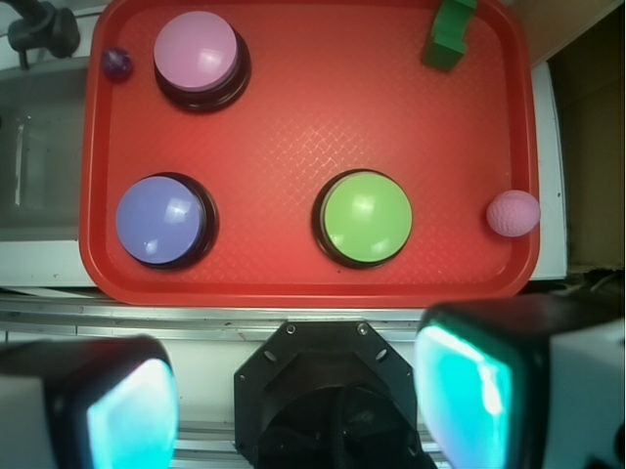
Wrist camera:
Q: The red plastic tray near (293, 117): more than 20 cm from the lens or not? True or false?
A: True
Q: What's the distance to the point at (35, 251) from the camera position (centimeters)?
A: Looks like 28.5 cm.
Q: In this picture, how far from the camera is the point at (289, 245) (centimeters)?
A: The point at (289, 245) sits about 28.7 cm away.
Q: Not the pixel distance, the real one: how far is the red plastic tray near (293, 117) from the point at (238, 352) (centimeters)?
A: 21.5 cm
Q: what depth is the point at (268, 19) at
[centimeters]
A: About 29.3 cm.
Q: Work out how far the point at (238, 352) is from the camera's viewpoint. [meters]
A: I'd say 0.282 m.
